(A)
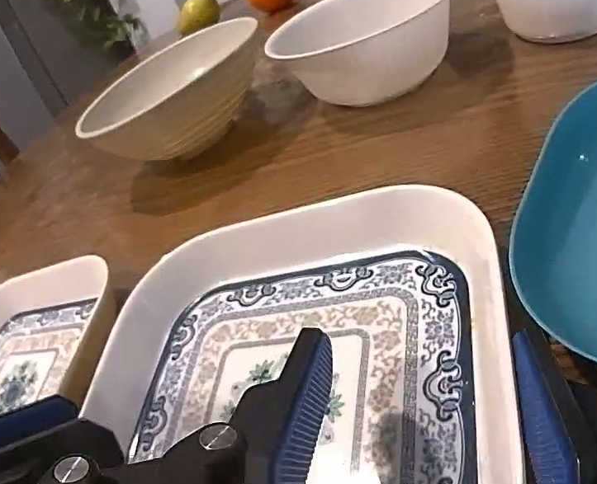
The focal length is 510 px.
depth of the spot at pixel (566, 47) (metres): 0.24
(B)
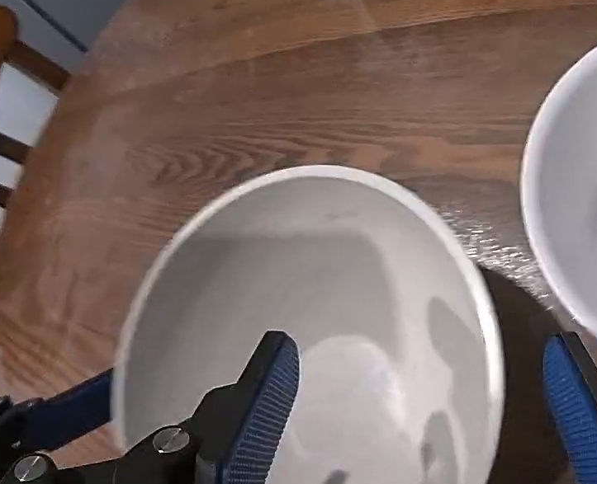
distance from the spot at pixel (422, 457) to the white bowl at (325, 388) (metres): 0.04
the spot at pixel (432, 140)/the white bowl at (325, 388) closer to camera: white bowl at (325, 388)
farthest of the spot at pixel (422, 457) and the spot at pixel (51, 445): spot at pixel (51, 445)
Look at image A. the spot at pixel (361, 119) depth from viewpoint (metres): 0.27
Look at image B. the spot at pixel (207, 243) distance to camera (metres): 0.17
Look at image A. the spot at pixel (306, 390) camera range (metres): 0.10
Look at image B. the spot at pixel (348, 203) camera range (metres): 0.15
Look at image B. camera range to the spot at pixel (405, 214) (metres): 0.13
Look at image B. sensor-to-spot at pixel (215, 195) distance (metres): 0.28
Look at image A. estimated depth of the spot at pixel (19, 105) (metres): 1.30
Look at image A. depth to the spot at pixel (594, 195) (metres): 0.15
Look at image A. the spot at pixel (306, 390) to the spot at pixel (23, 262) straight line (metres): 0.34
